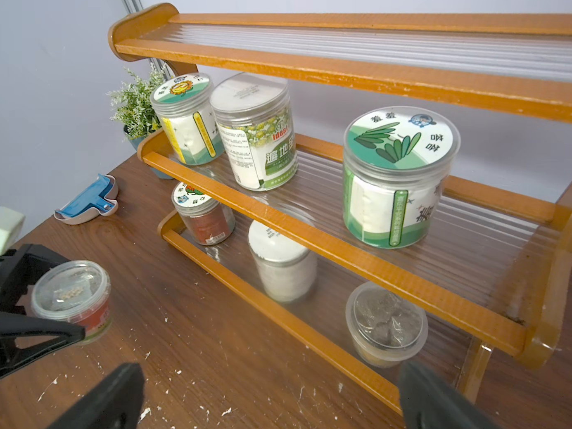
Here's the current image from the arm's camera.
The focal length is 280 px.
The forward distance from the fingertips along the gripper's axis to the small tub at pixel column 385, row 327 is 15cm.
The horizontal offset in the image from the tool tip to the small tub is 13cm to the right.
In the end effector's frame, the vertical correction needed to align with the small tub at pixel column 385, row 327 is 13cm down.
